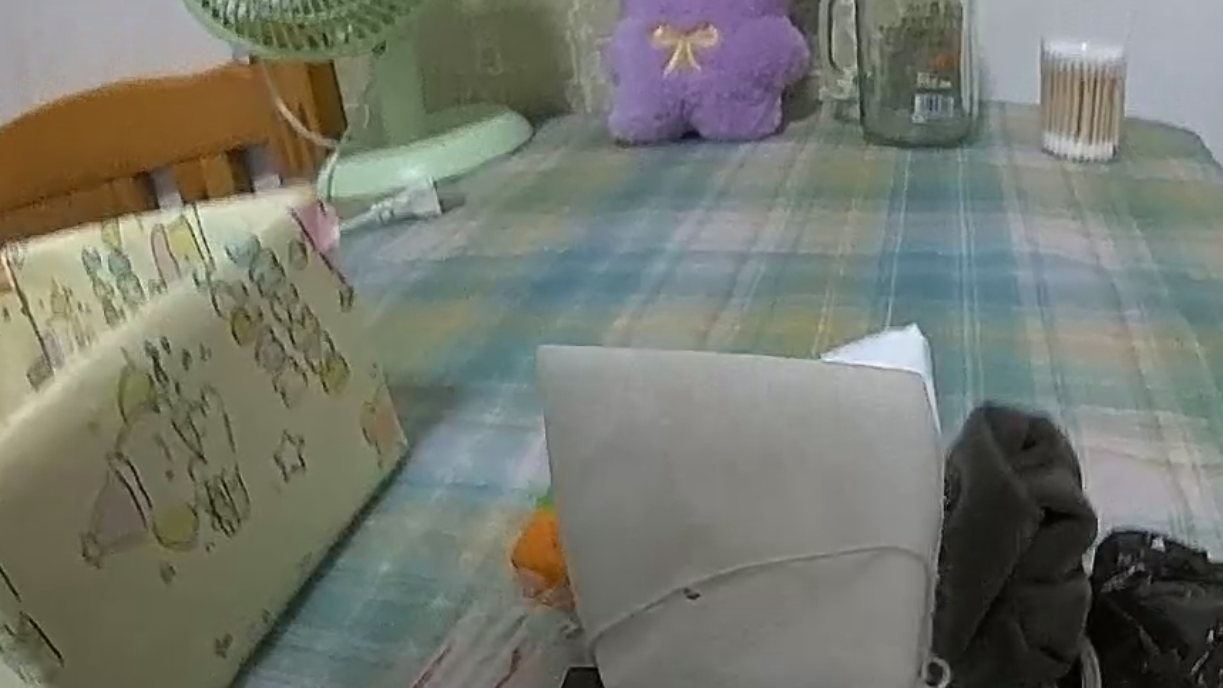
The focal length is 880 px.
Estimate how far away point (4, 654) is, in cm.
14.1
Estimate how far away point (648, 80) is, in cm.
54.8
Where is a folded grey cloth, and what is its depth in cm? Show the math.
Pixel: (748, 556)
Edge pixels: (577, 608), (936, 561)
Size in pixels = sqrt((936 - 577)**2 + (608 - 561)**2) = 362 px
True size ~ 4.8 cm
Depth = focal length * true size / size in pixels = 880 * 4.8 / 362 = 11.7 cm
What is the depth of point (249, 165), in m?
0.761
